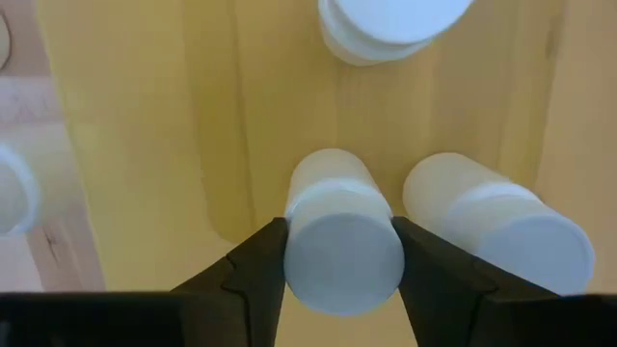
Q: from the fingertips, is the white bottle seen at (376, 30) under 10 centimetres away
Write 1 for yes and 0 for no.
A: 1
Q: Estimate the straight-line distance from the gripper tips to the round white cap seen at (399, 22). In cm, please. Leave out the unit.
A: 6.7
